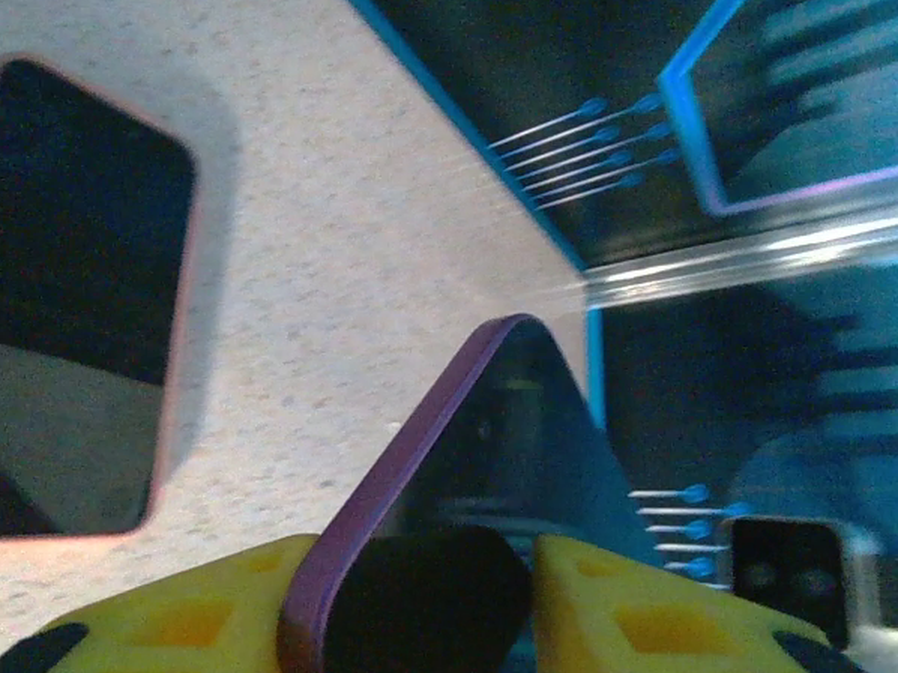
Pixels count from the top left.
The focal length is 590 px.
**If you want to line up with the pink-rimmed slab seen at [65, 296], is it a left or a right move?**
left

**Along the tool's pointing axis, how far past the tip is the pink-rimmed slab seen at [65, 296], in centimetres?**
roughly 10.3 cm

